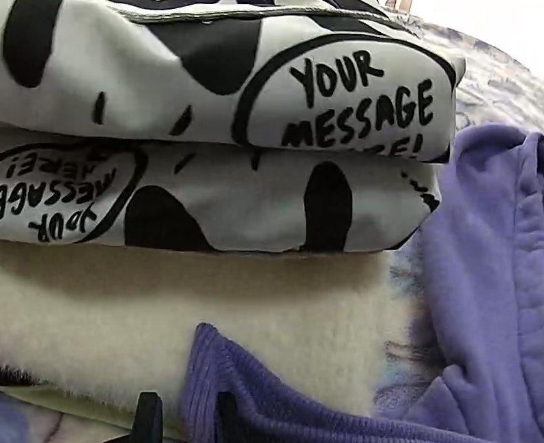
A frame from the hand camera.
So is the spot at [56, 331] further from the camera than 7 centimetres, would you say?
Yes
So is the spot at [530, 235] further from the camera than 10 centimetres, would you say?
Yes
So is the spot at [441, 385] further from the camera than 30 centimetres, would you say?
No
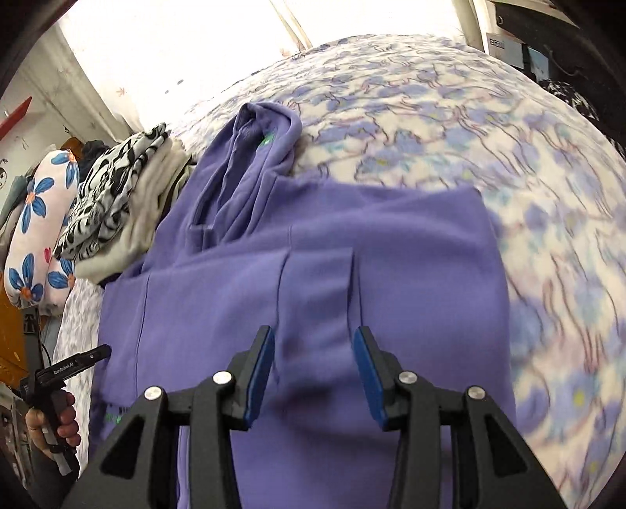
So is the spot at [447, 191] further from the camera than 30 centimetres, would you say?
No
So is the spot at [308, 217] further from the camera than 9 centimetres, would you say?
Yes
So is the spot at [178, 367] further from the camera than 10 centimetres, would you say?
Yes
